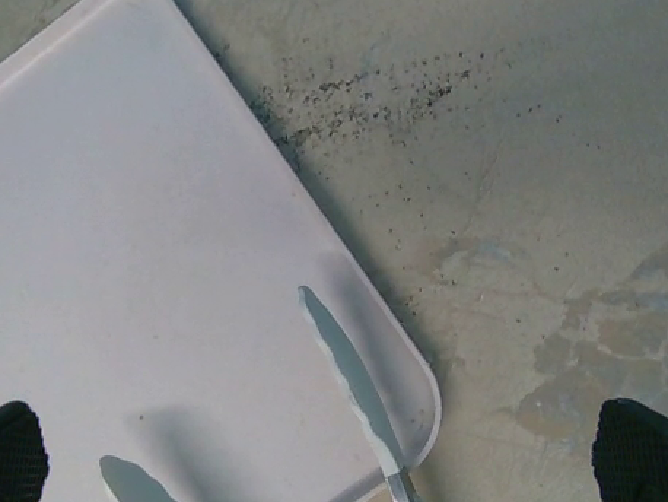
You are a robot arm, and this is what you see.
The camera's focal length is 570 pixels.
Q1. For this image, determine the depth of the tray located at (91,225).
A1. ~356mm

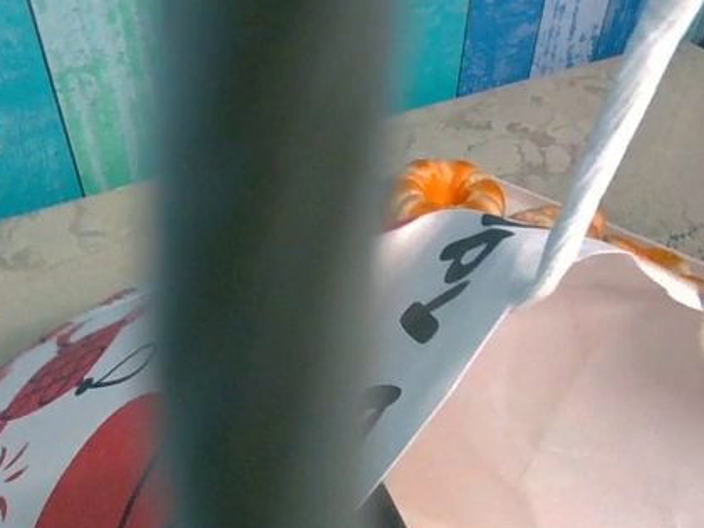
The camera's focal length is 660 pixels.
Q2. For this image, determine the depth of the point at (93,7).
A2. ~455mm

